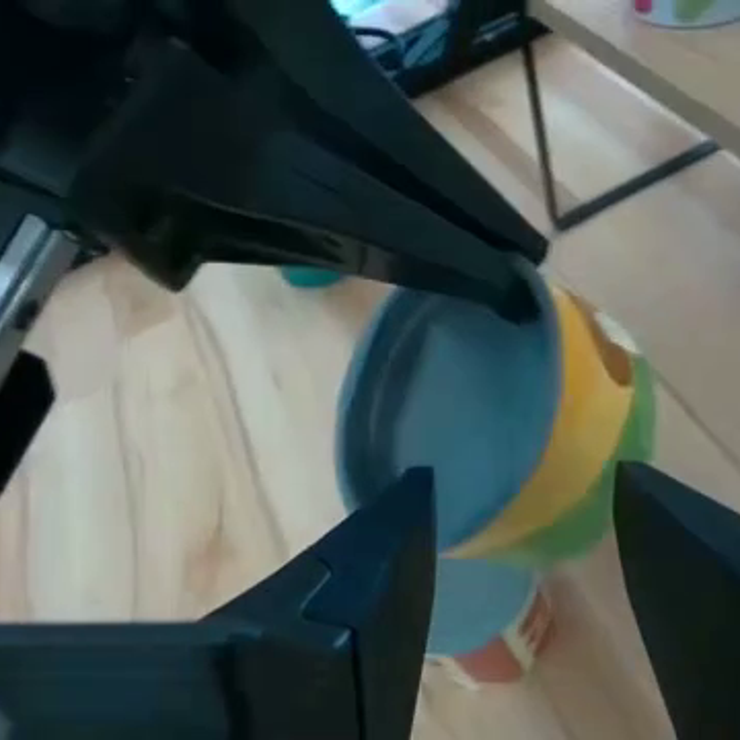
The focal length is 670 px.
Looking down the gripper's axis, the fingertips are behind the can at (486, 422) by 33mm.
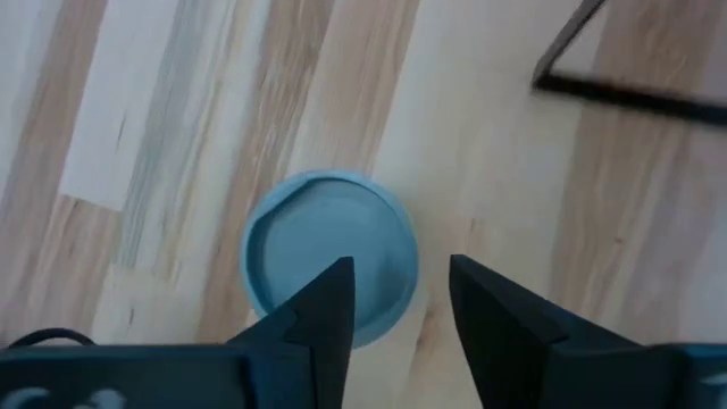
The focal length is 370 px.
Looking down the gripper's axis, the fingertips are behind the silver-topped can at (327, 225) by 38mm.
